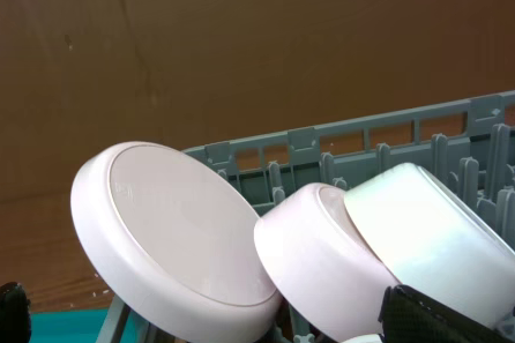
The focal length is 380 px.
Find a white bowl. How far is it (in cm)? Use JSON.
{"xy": [164, 220], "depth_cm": 25.3}
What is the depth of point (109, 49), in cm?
57.6
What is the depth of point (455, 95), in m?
0.574
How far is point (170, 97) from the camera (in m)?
0.604
